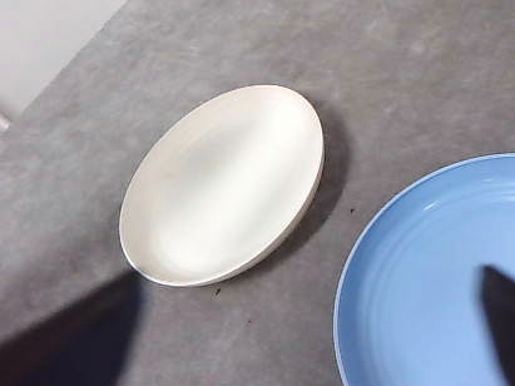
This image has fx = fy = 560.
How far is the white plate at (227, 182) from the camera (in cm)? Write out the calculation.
Real size ≈ 19.3 cm
Opposite edges: (139, 271), (307, 103)
Size in the image = √((307 - 139)² + (271 - 103)²) = 238 px
Distance from the camera = focal length · real size / size in the image = 560 · 19.3 / 238 = 45.4 cm
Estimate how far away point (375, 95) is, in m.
0.487
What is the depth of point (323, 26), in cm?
58.1
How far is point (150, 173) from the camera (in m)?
0.526
